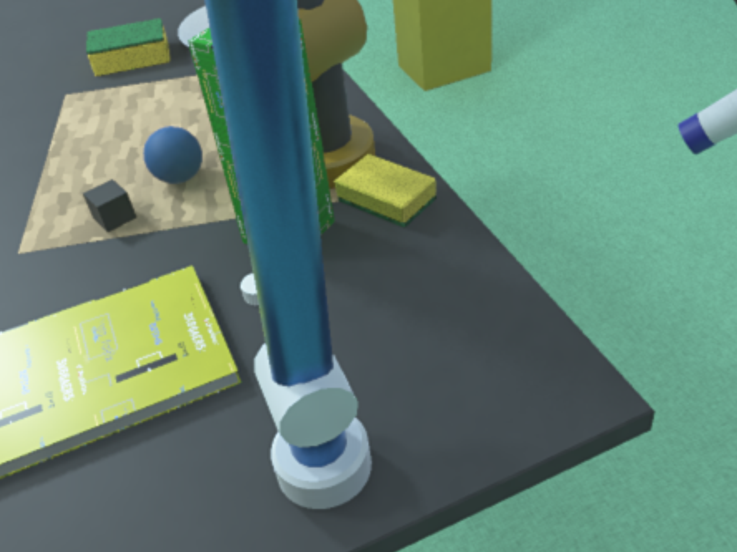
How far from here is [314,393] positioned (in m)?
0.526

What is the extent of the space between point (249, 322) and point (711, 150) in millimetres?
2130

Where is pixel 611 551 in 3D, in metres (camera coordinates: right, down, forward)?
(0.475, 0.538, 1.538)

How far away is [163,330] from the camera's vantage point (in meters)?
0.745

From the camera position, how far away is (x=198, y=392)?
69.7 centimetres

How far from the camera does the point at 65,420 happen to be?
67.9 cm

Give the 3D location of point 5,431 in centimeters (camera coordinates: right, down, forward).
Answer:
(-30.1, 12.9, 67.6)

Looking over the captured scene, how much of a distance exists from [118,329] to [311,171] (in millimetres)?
388

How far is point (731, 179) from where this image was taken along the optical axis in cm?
234.6

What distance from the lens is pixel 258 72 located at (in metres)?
0.382

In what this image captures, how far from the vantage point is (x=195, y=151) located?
36.13 inches

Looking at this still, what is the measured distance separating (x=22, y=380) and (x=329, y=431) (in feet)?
1.056

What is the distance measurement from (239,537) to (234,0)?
40.0 cm

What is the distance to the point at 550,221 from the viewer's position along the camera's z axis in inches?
90.16

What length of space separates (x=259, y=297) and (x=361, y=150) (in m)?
0.442

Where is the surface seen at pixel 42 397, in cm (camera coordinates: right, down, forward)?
(-28.1, 10.4, 70.1)

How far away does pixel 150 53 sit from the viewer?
1.170 m
